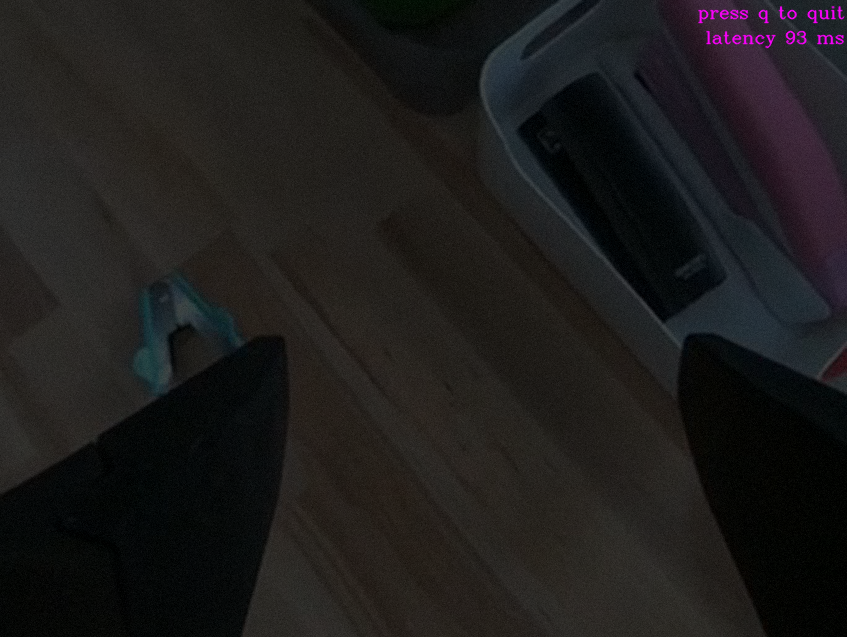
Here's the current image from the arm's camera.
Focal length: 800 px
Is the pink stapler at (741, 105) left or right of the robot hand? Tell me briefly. Right, judging by the image.
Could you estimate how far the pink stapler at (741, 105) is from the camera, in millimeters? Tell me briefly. Roughly 350 mm.
